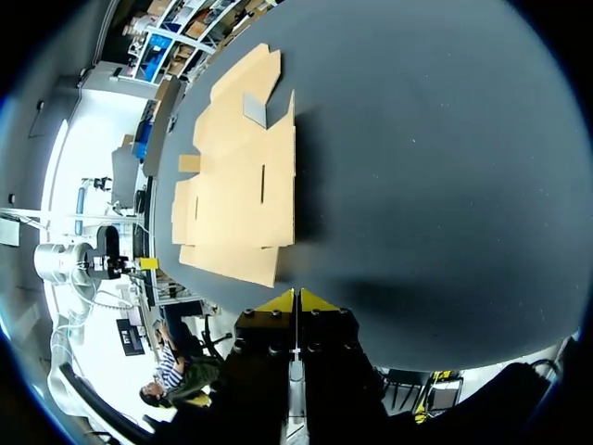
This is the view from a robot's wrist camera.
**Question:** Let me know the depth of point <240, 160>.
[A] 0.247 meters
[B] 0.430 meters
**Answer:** A

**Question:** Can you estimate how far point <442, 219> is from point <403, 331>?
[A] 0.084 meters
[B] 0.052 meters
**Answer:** A

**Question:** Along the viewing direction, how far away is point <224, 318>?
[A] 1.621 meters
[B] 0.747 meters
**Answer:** A

